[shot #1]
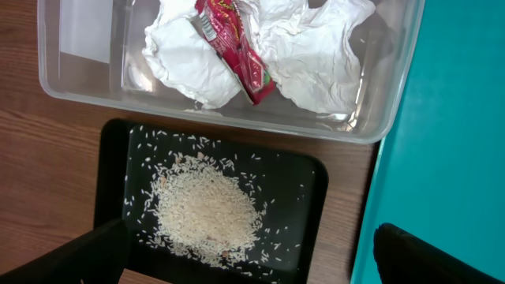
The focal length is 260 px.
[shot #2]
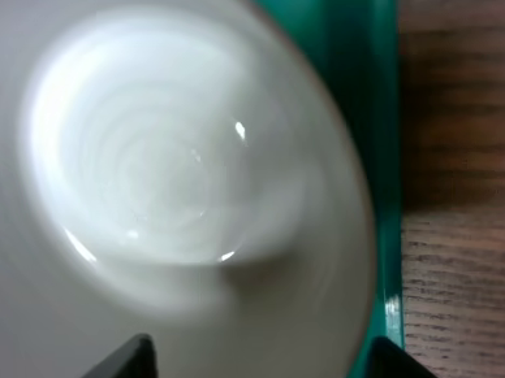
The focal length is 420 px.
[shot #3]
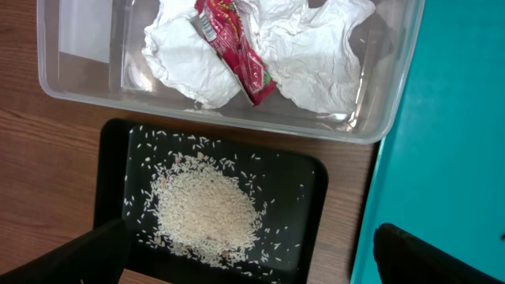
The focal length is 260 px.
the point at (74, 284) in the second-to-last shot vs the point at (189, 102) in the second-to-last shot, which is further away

point at (74, 284) in the second-to-last shot

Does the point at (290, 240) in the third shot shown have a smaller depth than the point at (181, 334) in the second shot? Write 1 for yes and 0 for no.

0

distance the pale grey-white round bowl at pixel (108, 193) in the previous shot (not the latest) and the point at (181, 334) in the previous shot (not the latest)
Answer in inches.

1.9

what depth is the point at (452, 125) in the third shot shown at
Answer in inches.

10.3

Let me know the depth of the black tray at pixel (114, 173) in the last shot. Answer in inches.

13.2

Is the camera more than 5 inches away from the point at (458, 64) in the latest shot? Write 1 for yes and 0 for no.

1

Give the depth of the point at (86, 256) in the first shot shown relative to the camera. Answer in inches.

2.8

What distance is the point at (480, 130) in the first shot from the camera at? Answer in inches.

10.1

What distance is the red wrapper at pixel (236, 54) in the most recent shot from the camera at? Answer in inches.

10.5

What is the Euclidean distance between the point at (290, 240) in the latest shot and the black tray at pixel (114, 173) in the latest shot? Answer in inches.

9.5

